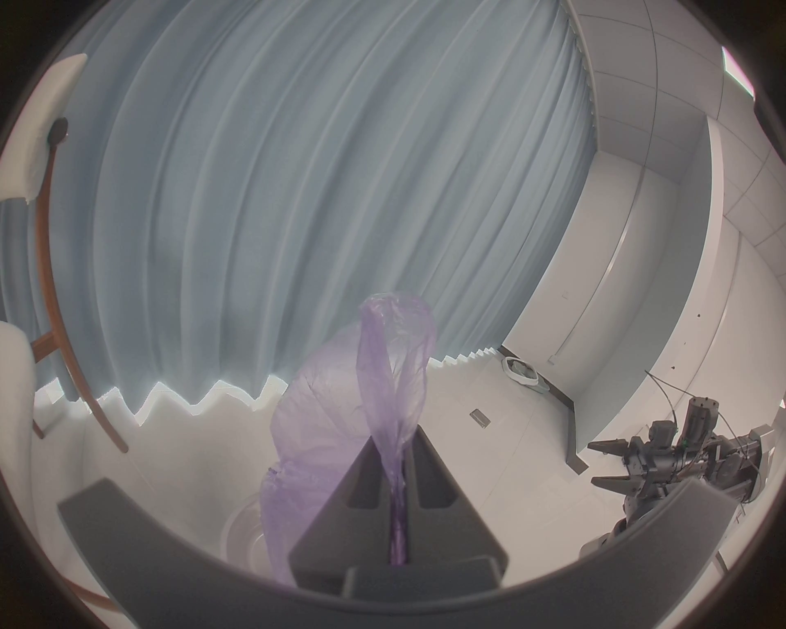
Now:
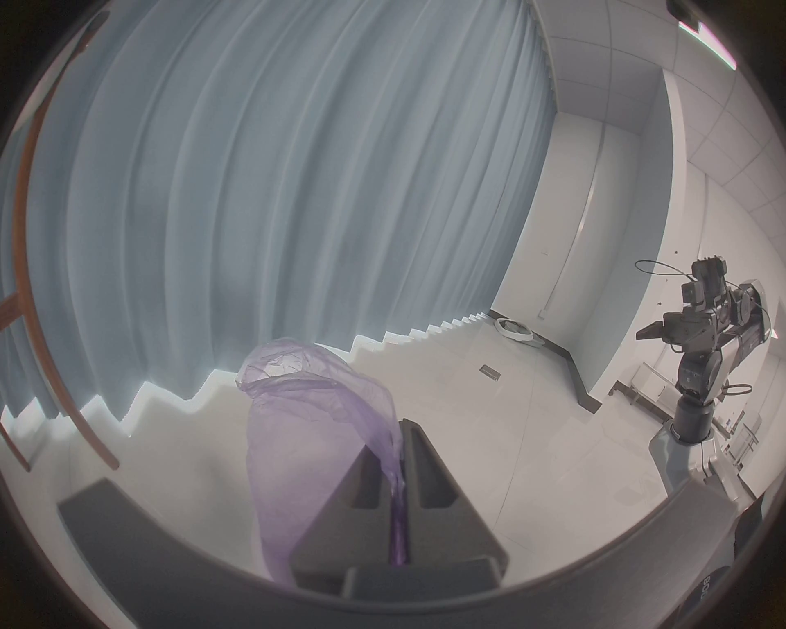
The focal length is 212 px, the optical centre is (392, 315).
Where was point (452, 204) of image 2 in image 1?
[468, 248]
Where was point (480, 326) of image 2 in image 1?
[486, 364]
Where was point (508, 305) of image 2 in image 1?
[520, 344]
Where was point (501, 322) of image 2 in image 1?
[509, 361]
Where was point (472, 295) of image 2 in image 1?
[484, 330]
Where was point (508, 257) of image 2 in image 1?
[526, 297]
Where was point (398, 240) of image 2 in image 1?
[405, 282]
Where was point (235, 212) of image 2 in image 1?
[244, 259]
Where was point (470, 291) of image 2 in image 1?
[482, 326]
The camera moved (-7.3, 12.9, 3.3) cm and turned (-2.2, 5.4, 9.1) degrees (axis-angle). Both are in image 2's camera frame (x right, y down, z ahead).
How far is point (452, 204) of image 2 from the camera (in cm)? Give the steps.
Match in image 1: (468, 248)
Lens distortion: too large to triangulate
Estimated depth: about 87.9 cm
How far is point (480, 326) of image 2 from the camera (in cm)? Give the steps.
Match in image 1: (486, 364)
Lens distortion: small
With the camera's turn undone = (486, 364) rotated by (2.2, -5.4, -9.1) degrees = (468, 341)
Disparity in y = 341 - 326 = 15 px
Pixels from centre = 341 - 315 = 26 px
Depth = (focal length * move down - pixels from centre * move ahead) / disparity = (212 * 12.9 - 26 * 3.3) / 15 = (2734.8 - 85.8) / 15 = 2649 / 15 = 176.6 cm
